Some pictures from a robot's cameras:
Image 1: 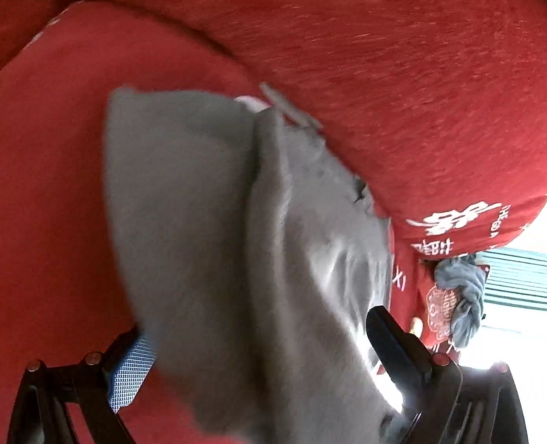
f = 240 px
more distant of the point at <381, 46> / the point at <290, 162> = The point at <290, 162>.
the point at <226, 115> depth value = 135 millimetres.
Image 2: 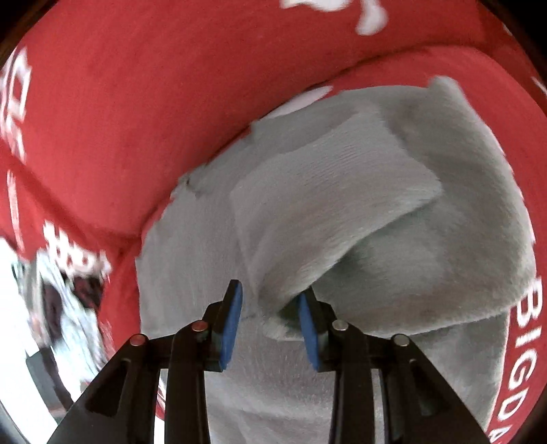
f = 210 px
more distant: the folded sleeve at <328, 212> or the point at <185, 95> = The point at <185, 95>.
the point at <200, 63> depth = 135 millimetres.
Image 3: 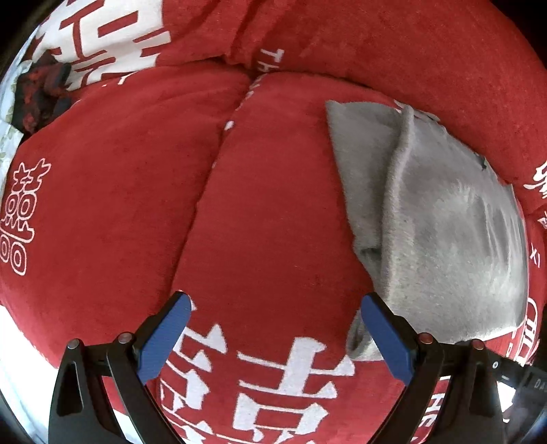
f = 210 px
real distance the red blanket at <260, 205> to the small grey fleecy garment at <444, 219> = 189 millimetres.
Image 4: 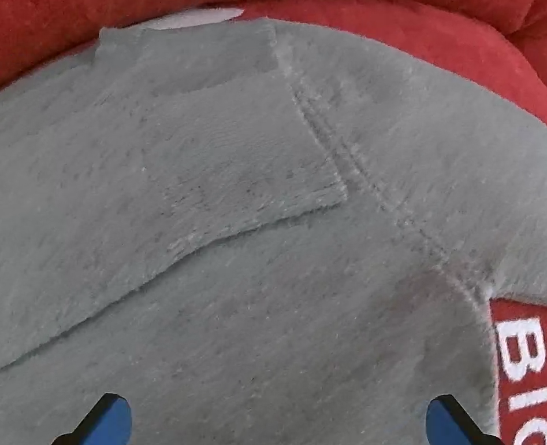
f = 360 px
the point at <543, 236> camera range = 174 millimetres.
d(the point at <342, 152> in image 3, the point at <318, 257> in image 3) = 96 millimetres.
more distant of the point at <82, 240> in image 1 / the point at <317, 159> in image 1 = The point at <317, 159> in image 1.
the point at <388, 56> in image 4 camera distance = 203 millimetres.
